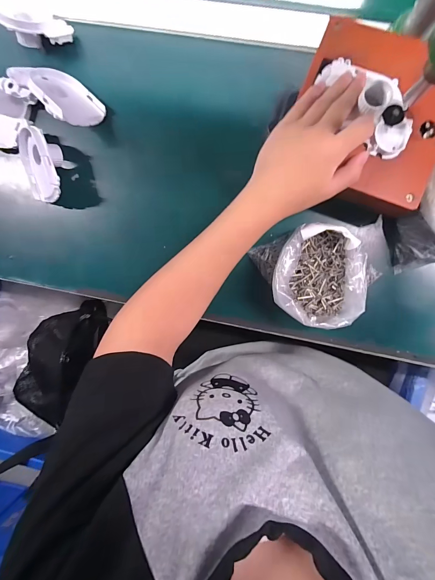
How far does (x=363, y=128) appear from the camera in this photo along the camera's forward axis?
275mm

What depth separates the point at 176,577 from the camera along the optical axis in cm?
18.1

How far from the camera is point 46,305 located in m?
0.623

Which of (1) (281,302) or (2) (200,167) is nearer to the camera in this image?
(1) (281,302)

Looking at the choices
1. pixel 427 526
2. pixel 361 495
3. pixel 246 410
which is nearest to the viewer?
pixel 427 526

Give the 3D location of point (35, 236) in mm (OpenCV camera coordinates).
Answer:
(-248, -73, 413)

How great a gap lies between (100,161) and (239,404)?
0.349 metres

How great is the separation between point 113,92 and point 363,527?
0.507m

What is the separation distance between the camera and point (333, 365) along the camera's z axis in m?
0.382

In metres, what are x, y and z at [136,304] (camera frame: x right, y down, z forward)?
(-0.086, 0.016, 0.320)

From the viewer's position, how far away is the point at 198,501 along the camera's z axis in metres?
0.214

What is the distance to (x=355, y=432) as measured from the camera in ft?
0.825

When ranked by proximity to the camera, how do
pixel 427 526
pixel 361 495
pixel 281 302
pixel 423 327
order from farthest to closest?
pixel 423 327 > pixel 281 302 > pixel 361 495 > pixel 427 526

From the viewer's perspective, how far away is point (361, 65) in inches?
11.82

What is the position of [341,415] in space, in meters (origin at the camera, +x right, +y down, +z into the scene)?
(0.112, 0.114, 0.275)

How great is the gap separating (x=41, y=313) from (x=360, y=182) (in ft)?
2.047

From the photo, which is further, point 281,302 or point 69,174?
point 69,174

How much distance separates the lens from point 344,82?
0.293 m

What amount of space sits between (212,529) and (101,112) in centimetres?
44.9

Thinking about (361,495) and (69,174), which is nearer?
(361,495)

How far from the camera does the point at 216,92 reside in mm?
377

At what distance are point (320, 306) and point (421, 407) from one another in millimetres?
373

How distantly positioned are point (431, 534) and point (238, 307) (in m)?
0.304
